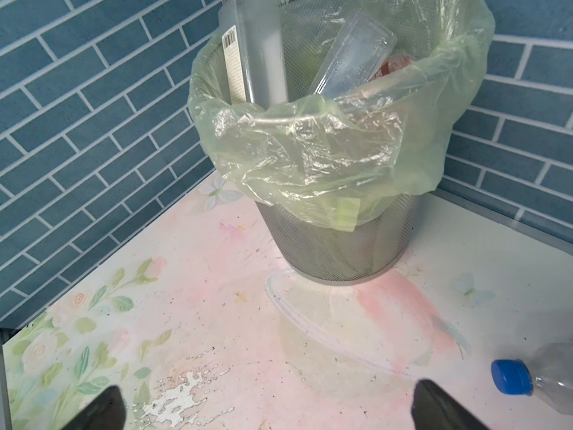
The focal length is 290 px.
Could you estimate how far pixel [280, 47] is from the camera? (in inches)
13.3 inches
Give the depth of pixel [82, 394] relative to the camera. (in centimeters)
40.8 centimeters
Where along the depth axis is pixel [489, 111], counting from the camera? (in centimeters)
40.4 centimeters
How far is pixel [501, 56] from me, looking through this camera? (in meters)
0.360 meters
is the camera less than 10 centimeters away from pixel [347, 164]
Nope
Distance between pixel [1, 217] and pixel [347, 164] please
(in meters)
0.599 meters
